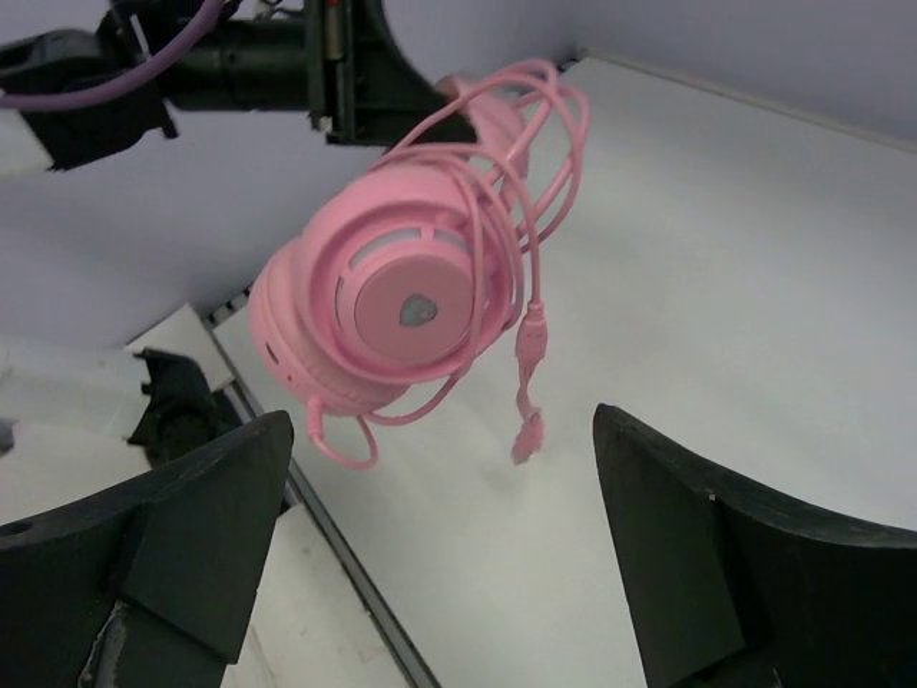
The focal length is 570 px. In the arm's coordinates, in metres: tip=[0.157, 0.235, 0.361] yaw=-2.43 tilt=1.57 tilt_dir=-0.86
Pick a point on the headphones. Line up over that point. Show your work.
Headphones: pixel (399, 283)
Where the gripper would land: (585, 671)
Offset right in the picture ~ -0.027 m
Offset up in the picture ~ 0.085 m
Picture right, in the arm's axes = (cos(yaw), sin(yaw)) = (cos(-2.43), sin(-2.43)) = (-0.757, -0.653)
Picture up, in the arm's axes = (-sin(yaw), cos(yaw)) = (0.653, -0.757)
Move = offset right * picture right + offset up * picture up = -0.027 * (-0.757, -0.653) + 0.085 * (0.653, -0.757) = (0.076, -0.047) m
Goal = tip + move = (0.157, 0.235) + (0.076, -0.047) = (0.233, 0.188) m
Distance to move = sqrt(0.076**2 + (-0.047)**2) = 0.089 m
Already lined up (within 0.02 m)? 0.089 >= 0.02, so no
